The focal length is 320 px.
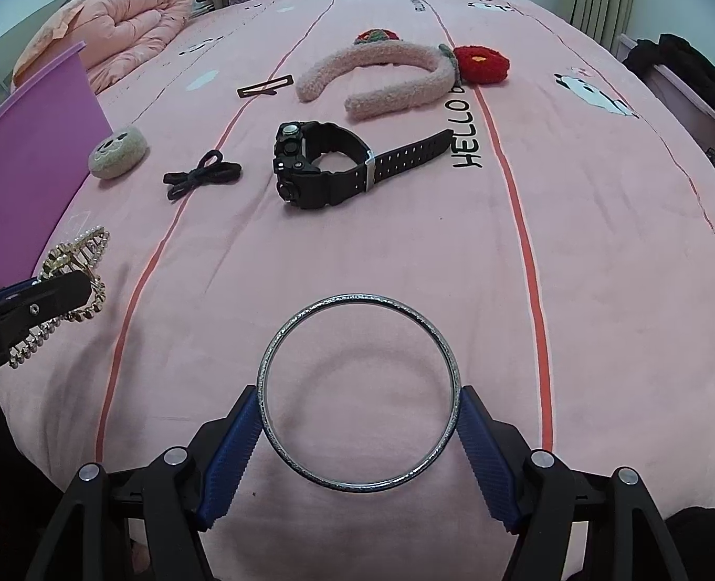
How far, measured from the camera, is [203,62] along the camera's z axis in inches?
18.59

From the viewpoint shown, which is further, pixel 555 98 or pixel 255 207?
pixel 555 98

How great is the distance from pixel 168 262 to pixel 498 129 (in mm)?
283

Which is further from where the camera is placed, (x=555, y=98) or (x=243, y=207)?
(x=555, y=98)

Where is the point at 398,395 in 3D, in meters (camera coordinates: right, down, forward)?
(0.019, 0.048, 0.142)

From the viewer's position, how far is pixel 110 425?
0.144 meters

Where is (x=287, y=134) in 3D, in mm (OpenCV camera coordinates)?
(-43, -98, 182)

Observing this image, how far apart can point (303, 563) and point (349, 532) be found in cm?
2.9

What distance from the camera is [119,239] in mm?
224

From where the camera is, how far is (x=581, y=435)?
4.59 inches

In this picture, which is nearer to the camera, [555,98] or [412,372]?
[412,372]

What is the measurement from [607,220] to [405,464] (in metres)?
0.210

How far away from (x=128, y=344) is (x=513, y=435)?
0.217m

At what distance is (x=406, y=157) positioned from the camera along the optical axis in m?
0.208

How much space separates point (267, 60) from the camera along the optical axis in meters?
0.392

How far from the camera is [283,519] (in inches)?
4.65

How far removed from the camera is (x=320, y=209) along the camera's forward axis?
0.205 m

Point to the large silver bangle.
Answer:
[357,394]
